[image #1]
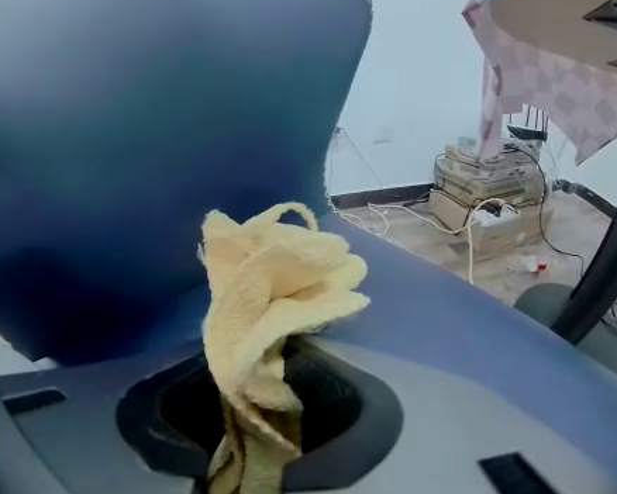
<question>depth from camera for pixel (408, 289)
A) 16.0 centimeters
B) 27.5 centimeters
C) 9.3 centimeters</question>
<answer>A</answer>
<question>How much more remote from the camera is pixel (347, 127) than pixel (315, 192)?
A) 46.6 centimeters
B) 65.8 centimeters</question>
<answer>B</answer>
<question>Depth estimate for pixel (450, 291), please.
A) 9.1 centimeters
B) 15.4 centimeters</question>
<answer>B</answer>
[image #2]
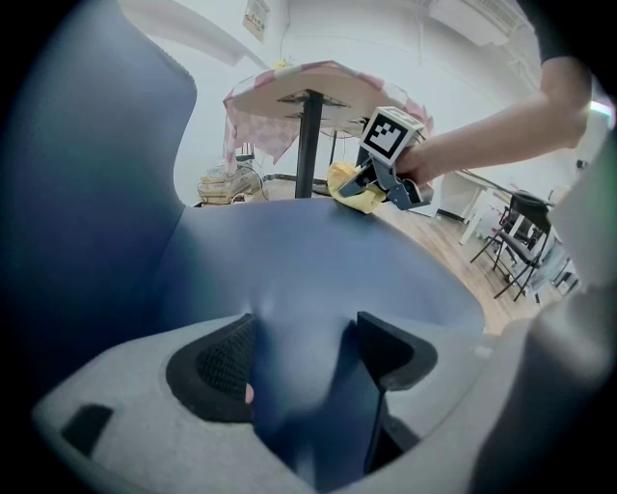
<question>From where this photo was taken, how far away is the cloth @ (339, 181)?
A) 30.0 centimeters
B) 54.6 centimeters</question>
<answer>A</answer>
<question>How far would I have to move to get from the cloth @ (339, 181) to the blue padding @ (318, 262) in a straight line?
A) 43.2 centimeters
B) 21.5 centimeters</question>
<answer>B</answer>
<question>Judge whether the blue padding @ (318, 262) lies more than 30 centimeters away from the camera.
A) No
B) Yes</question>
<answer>A</answer>
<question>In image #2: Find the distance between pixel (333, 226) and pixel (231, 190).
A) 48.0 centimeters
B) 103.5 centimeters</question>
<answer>B</answer>
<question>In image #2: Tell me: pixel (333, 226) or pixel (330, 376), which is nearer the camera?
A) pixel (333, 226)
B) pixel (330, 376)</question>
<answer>B</answer>
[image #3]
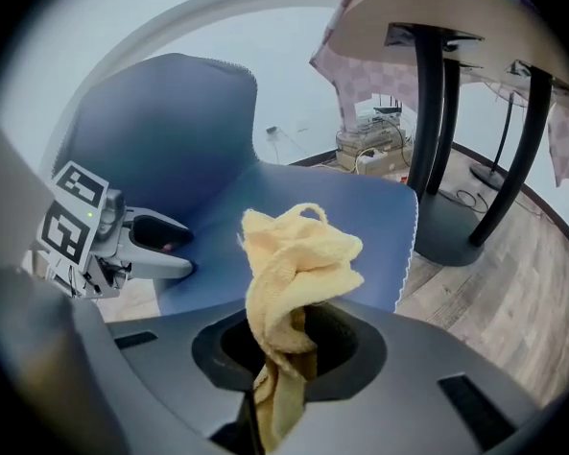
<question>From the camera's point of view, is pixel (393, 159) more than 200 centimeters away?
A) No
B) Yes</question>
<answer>A</answer>
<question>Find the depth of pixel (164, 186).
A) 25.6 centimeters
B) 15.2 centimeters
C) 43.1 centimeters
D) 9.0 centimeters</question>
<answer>A</answer>
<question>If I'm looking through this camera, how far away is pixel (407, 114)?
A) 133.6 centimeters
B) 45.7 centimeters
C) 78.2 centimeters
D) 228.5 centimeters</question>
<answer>C</answer>
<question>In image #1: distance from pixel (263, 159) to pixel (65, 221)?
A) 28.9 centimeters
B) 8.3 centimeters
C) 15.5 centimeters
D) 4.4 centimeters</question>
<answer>C</answer>
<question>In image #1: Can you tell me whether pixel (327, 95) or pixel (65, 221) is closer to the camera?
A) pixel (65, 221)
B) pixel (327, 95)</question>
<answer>A</answer>
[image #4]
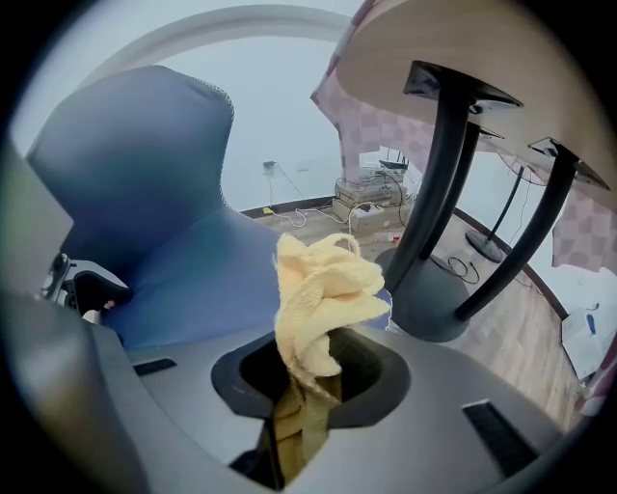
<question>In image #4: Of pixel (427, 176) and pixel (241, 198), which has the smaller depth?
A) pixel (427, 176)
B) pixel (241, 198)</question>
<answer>A</answer>
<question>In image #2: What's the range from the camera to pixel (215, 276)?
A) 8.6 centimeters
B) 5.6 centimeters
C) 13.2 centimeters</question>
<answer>C</answer>
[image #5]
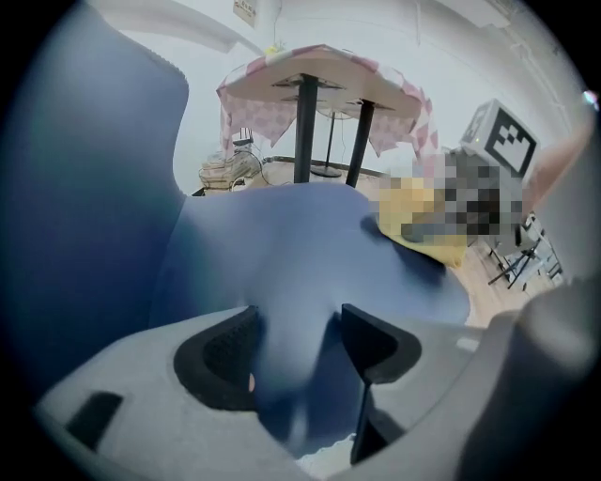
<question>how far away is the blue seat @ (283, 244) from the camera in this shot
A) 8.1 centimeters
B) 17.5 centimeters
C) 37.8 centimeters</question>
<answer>B</answer>
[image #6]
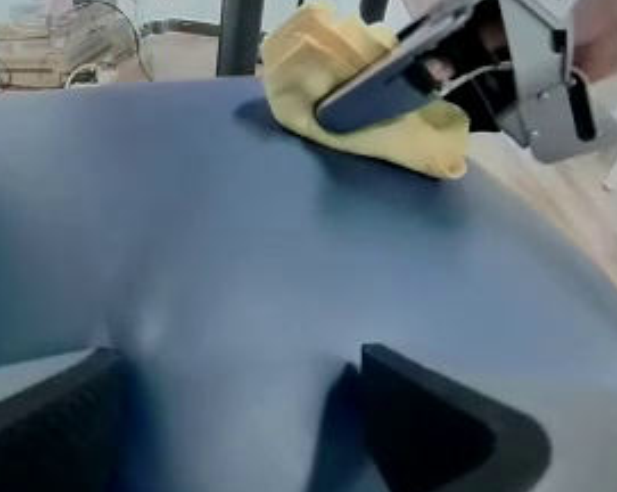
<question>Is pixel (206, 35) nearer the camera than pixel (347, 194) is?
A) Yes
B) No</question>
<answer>B</answer>
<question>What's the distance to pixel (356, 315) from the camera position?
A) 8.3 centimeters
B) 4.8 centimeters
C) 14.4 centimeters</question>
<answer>C</answer>
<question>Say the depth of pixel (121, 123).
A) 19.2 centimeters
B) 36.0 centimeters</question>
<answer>A</answer>
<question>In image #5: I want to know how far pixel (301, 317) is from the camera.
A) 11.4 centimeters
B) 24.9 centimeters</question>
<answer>A</answer>
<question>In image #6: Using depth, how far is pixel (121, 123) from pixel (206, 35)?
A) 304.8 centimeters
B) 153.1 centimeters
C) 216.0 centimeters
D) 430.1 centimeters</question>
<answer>C</answer>
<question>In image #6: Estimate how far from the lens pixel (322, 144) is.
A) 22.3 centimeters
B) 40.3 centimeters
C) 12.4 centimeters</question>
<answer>A</answer>
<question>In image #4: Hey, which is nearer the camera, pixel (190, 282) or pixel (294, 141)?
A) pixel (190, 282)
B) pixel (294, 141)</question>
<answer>A</answer>
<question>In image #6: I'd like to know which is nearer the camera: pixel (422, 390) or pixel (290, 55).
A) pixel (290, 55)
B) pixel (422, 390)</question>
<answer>B</answer>
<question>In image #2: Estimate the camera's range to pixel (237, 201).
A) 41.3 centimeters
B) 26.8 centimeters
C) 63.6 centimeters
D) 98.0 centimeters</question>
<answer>D</answer>
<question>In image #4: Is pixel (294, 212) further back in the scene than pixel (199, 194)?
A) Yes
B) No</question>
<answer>A</answer>
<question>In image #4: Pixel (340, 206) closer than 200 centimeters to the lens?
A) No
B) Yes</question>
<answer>B</answer>
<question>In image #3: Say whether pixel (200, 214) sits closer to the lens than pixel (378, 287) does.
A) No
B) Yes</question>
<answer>A</answer>
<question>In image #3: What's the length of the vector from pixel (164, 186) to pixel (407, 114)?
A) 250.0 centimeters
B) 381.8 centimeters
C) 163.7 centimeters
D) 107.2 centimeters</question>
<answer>C</answer>
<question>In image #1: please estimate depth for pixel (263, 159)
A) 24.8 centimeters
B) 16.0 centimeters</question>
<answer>B</answer>
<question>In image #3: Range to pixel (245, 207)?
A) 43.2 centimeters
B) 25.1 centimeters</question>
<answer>B</answer>
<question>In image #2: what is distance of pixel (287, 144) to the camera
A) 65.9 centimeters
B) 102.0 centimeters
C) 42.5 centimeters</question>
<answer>B</answer>
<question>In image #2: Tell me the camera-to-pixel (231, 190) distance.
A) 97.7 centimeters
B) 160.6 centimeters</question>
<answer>A</answer>
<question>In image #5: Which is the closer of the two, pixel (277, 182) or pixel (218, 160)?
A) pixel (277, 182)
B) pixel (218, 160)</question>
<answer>B</answer>
